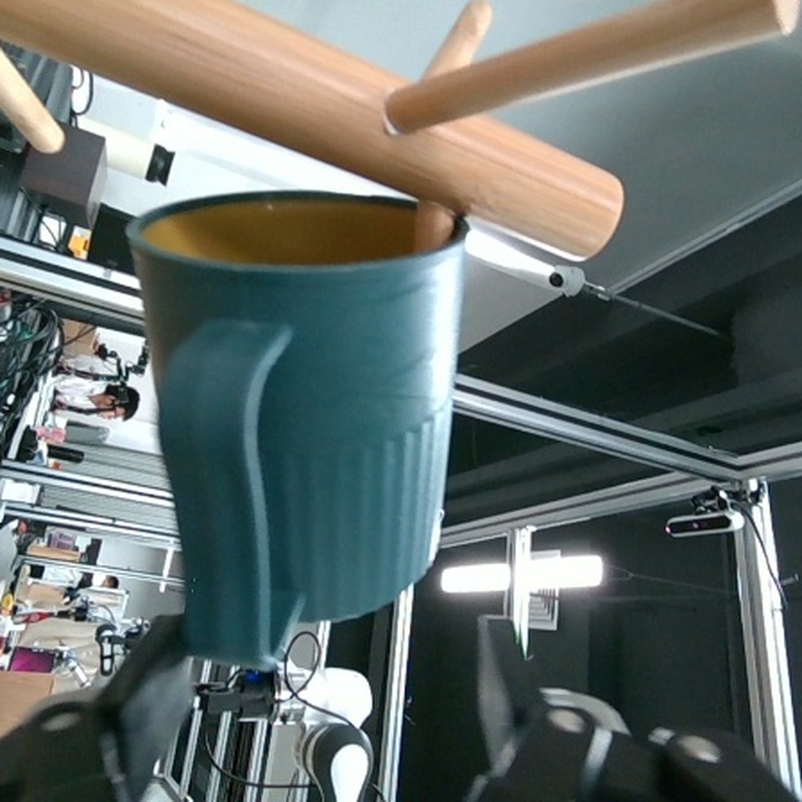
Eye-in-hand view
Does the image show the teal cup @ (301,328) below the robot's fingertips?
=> No.
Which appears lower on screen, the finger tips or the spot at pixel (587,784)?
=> The spot at pixel (587,784).
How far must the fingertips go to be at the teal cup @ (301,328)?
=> Roughly 7.7 centimetres.
